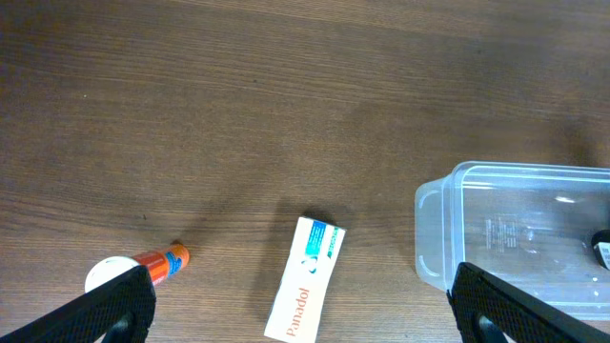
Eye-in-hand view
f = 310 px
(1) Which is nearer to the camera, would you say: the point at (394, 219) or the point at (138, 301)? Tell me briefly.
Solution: The point at (138, 301), it seems.
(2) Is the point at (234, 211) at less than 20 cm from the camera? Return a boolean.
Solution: false
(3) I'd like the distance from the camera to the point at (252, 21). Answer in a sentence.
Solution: I'd estimate 37.7 cm.
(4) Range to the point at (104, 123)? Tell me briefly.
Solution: 33.7 cm.
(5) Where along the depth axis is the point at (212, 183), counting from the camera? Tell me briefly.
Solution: 34.0 cm.
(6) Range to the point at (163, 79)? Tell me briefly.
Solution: Roughly 35.3 cm.
